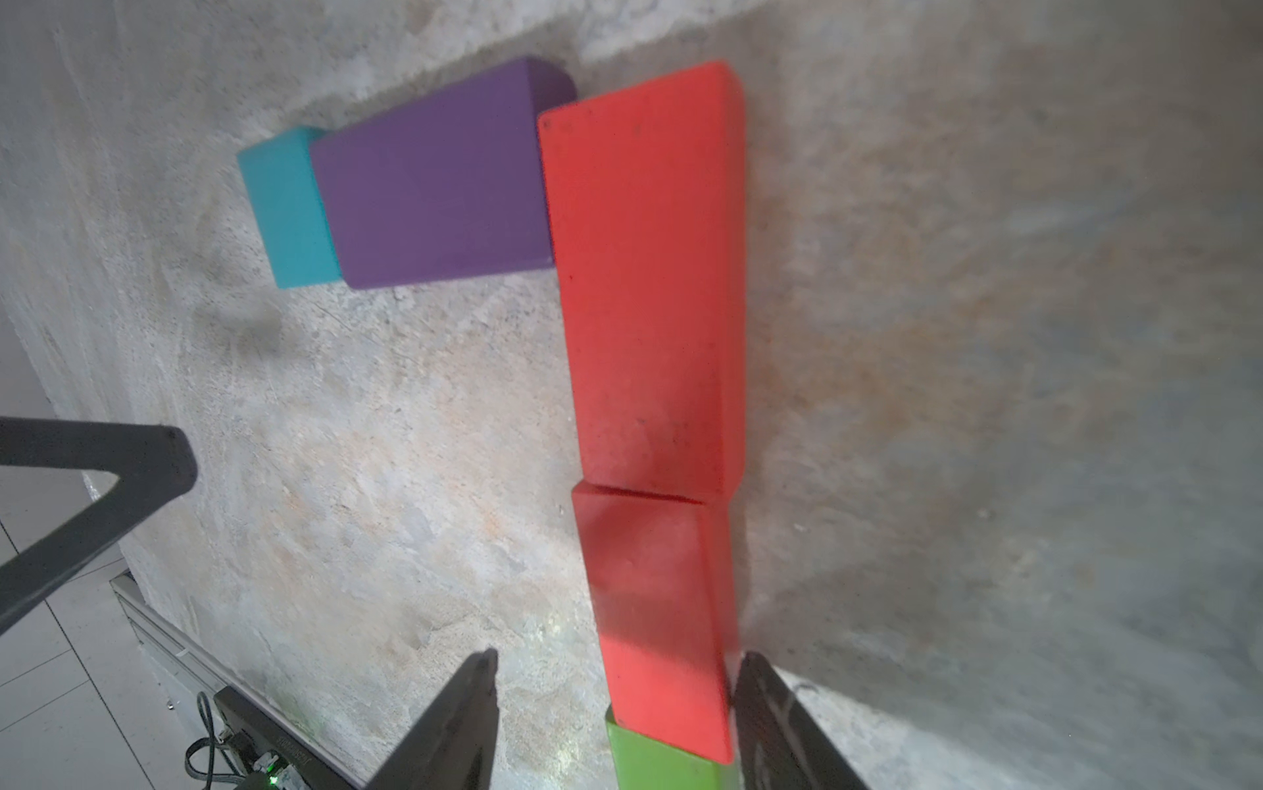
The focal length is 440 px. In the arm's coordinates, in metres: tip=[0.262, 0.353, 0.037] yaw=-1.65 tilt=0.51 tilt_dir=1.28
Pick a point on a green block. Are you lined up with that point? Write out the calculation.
Green block: pixel (651, 766)
Spot straight below the gripper: (627, 650)
Offset right in the image ≈ 0.007 m
Offset up in the image ≈ -0.033 m
Image right, in the arm's axes = (cos(yaw), sin(yaw)) = (cos(-1.65), sin(-1.65)) = (-0.079, -0.997)
Image up, in the arm's axes = (-sin(yaw), cos(yaw)) = (0.997, -0.079)
Move = offset right × image right + offset up × image up = 0.007 × (-0.079, -0.997) + (-0.033) × (0.997, -0.079) = (-0.033, -0.004) m
Target = tip + move = (0.262, 0.353) + (-0.033, -0.004) = (0.229, 0.349) m
Distance to move = √((-0.033)² + (-0.004)²) = 0.033 m
Lined up (within 0.02 m)? 0.033 ≥ 0.02, so no
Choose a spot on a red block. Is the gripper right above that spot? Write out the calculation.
Red block: pixel (655, 544)
Spot straight below the gripper: (627, 650)
Offset right in the image ≈ 0.006 m
Offset up in the image ≈ 0.029 m
Image right, in the arm's axes = (cos(yaw), sin(yaw)) = (cos(-1.65), sin(-1.65)) = (-0.079, -0.997)
Image up, in the arm's axes = (-sin(yaw), cos(yaw)) = (0.997, -0.079)
Move = offset right × image right + offset up × image up = 0.006 × (-0.079, -0.997) + 0.029 × (0.997, -0.079) = (0.028, -0.008) m
Target = tip + move = (0.262, 0.353) + (0.028, -0.008) = (0.290, 0.345) m
Distance to move = √(0.028² + (-0.008)²) = 0.029 m
Lined up (within 0.02 m)? 0.029 ≥ 0.02, so no
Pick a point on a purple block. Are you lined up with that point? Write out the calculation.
Purple block: pixel (427, 176)
Spot straight below the gripper: (627, 650)
Offset right in the image ≈ -0.043 m
Offset up in the image ≈ 0.091 m
Image right, in the arm's axes = (cos(yaw), sin(yaw)) = (cos(-1.65), sin(-1.65)) = (-0.079, -0.997)
Image up, in the arm's axes = (-sin(yaw), cos(yaw)) = (0.997, -0.079)
Move = offset right × image right + offset up × image up = -0.043 × (-0.079, -0.997) + 0.091 × (0.997, -0.079) = (0.094, 0.036) m
Target = tip + move = (0.262, 0.353) + (0.094, 0.036) = (0.356, 0.389) m
Distance to move = √(0.094² + 0.036²) = 0.101 m
Lined up (within 0.02 m)? 0.101 ≥ 0.02, so no
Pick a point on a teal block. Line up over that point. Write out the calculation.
Teal block: pixel (278, 174)
Spot straight below the gripper: (627, 650)
Offset right in the image ≈ -0.093 m
Offset up in the image ≈ 0.094 m
Image right, in the arm's axes = (cos(yaw), sin(yaw)) = (cos(-1.65), sin(-1.65)) = (-0.079, -0.997)
Image up, in the arm's axes = (-sin(yaw), cos(yaw)) = (0.997, -0.079)
Move = offset right × image right + offset up × image up = -0.093 × (-0.079, -0.997) + 0.094 × (0.997, -0.079) = (0.101, 0.085) m
Target = tip + move = (0.262, 0.353) + (0.101, 0.085) = (0.363, 0.438) m
Distance to move = √(0.101² + 0.085²) = 0.132 m
Lined up to begin with (within 0.02 m)? 0.132 ≥ 0.02, so no
